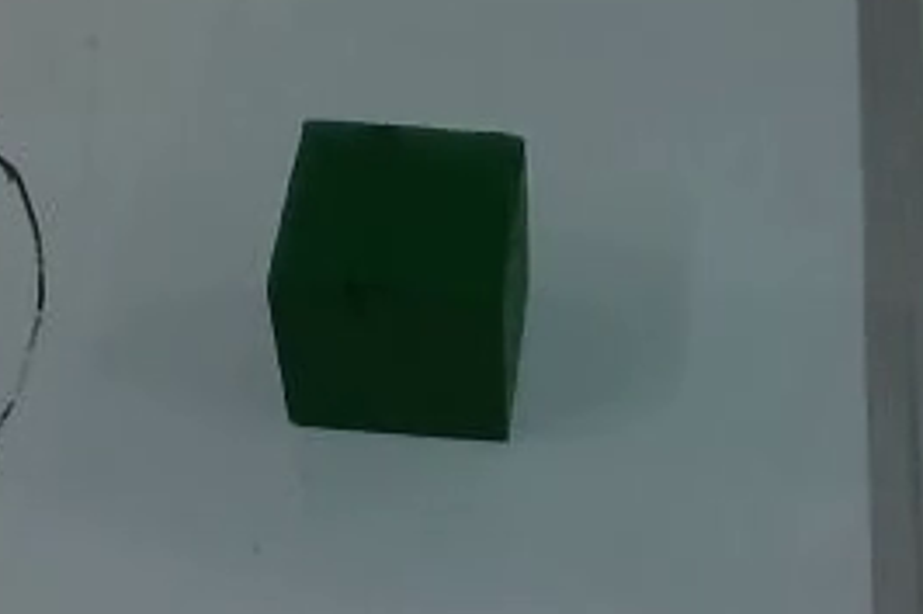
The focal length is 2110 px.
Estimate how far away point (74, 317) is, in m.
0.502
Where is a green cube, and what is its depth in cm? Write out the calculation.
Position in the image: (397, 265)
Edge pixels: (386, 432), (409, 128)
Apparent size = √((409 - 386)² + (432 - 128)²) = 305 px
Physical size ≈ 6.7 cm
Depth = focal length × physical size / apparent size = 2110 × 6.7 / 305 = 46.4 cm
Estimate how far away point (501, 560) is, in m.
0.450
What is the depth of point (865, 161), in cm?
51.9
